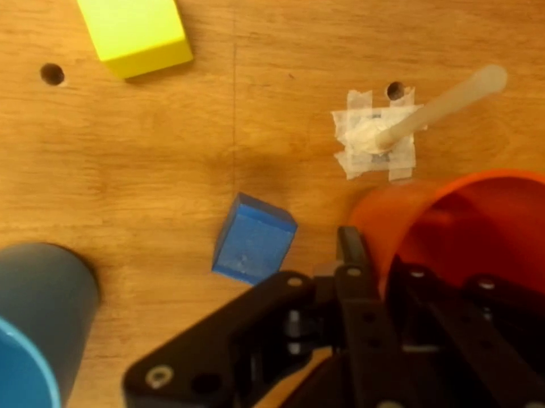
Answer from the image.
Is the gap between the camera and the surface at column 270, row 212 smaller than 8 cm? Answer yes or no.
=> no
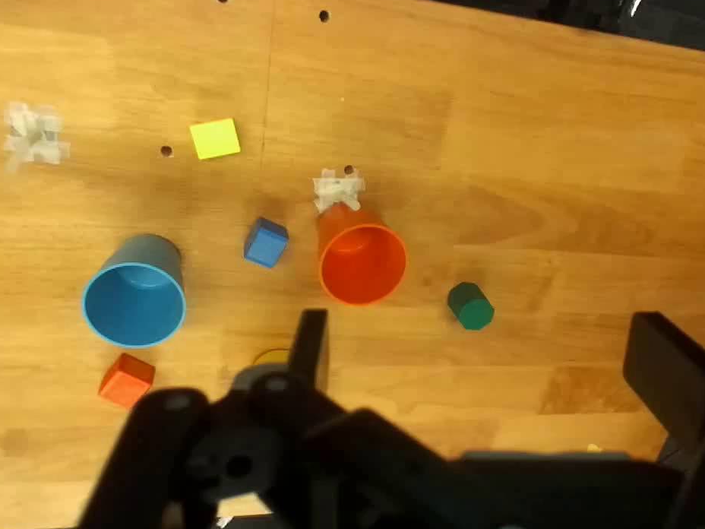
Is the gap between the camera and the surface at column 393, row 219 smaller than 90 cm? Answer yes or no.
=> yes
